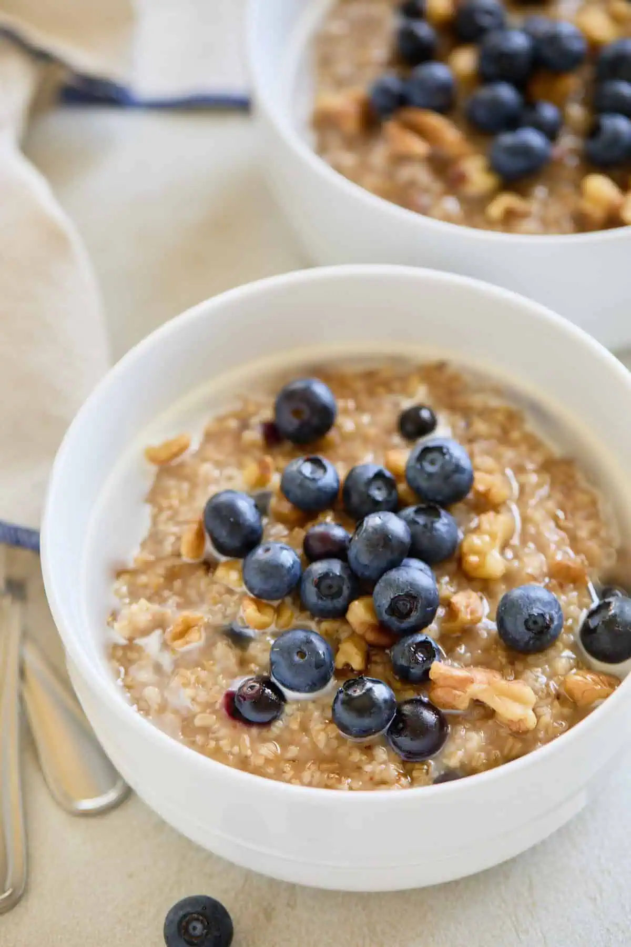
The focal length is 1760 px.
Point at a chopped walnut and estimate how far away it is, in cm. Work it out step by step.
Position in the image: (485, 691)
Edge pixels: (429, 675), (533, 712)
Span in the image = sqrt((533 - 429)**2 + (712 - 675)**2) = 110 px
Physical span ~ 2.3 cm
Depth = focal length * physical span / span in the image = 1760 * 2.3 / 110 = 36.8 cm
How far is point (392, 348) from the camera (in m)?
0.43
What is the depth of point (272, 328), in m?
0.42
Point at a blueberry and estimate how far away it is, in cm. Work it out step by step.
Position in the image: (378, 545)
Edge pixels: (356, 575), (398, 517)
Span in the image = sqrt((398 - 356)**2 + (575 - 517)**2) = 72 px
Physical span ~ 1.5 cm
Depth = focal length * physical span / span in the image = 1760 * 1.5 / 72 = 36.7 cm
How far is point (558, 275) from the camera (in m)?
0.42
